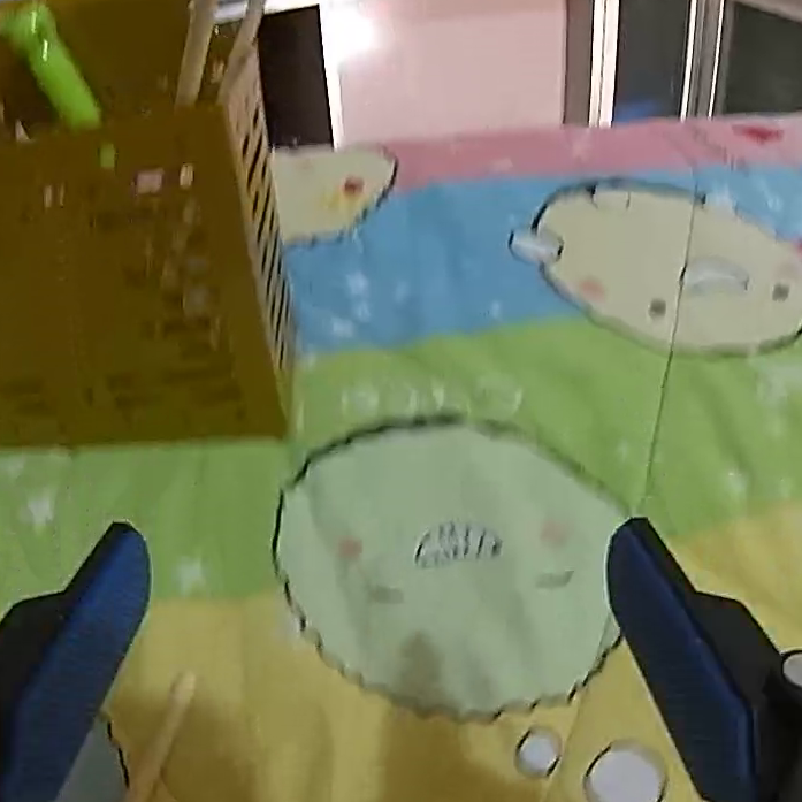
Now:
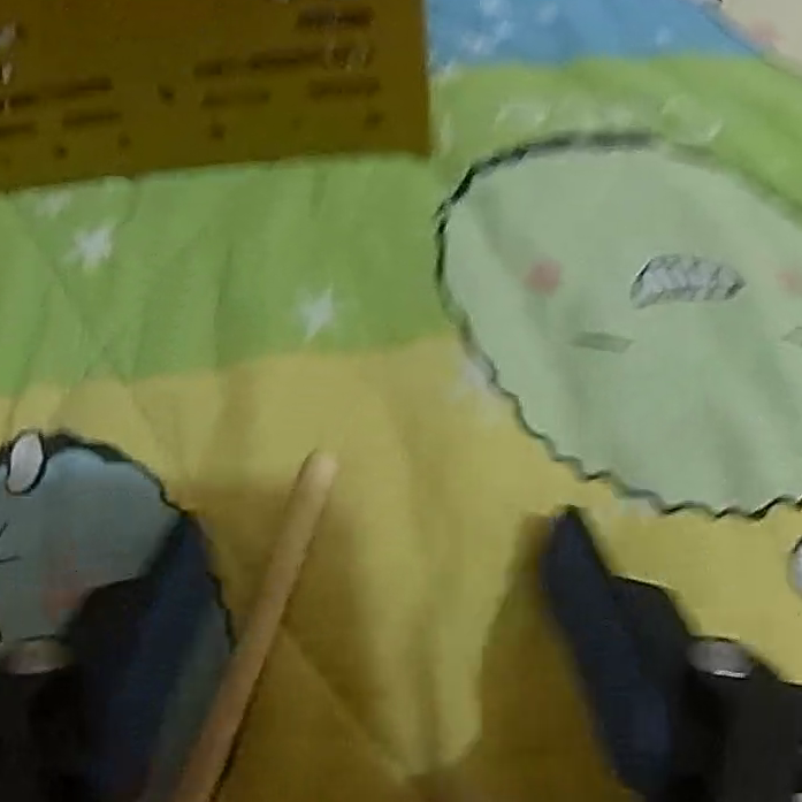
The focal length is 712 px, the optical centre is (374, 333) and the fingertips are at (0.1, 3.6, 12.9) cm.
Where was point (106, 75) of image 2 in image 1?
[42, 379]
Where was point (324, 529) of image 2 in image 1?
[188, 722]
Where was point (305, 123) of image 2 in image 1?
[191, 417]
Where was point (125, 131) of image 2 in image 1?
[61, 420]
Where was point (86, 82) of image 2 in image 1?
[28, 382]
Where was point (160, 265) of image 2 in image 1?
[87, 530]
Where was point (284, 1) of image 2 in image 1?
[163, 336]
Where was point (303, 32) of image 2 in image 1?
[180, 358]
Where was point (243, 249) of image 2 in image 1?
[145, 517]
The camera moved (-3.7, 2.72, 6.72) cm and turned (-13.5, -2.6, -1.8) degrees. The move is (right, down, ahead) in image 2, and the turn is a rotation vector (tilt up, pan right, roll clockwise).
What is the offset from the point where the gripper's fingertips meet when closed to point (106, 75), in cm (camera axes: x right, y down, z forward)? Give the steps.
Same point in image 1: (42, 379)
Lens distortion: too large to triangulate
Depth by eye ≈ 17.8 cm
Right of the camera ≈ -7.4 cm
Down from the camera ≈ -7.2 cm
Offset = (right, down, depth) - fingertips = (-7.4, -7.2, 17.8) - (0.1, 3.6, 12.9) = (-7.5, -10.8, 4.9) cm
If I closed now, would that point be between the fingertips? no
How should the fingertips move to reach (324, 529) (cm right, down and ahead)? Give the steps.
Same point in image 1: (188, 722)
Lens distortion: too large to triangulate
Depth by eye ≈ 12.7 cm
Right of the camera = (x - centre x) × depth / focal length = (324 - 374) × 12.7 / 712 = -0.9 cm
Down from the camera = (y - centre y) × depth / focal length = (529 - 333) × 12.7 / 712 = 3.5 cm
Offset = (right, down, depth) - fingertips = (-0.9, 3.5, 12.7) - (0.1, 3.6, 12.9) = (-1.0, -0.1, -0.2) cm
If I closed now, would that point be between the fingertips? yes
